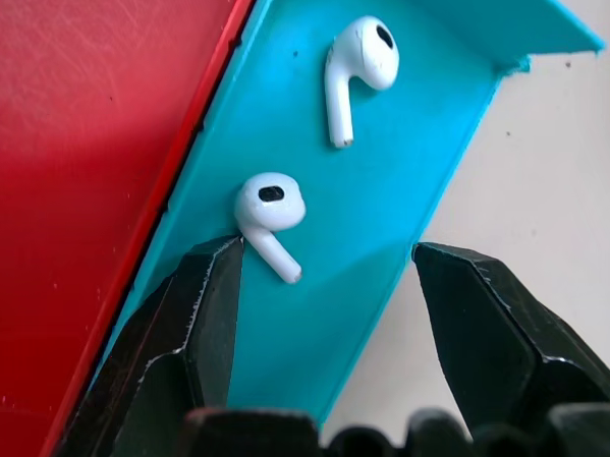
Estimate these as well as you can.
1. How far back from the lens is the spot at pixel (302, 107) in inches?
4.1 inches
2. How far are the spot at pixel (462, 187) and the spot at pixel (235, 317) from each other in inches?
3.1 inches
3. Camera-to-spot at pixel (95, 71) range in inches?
3.5 inches
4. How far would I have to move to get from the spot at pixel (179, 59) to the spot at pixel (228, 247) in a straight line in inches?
1.8 inches
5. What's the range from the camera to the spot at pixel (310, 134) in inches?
4.2 inches
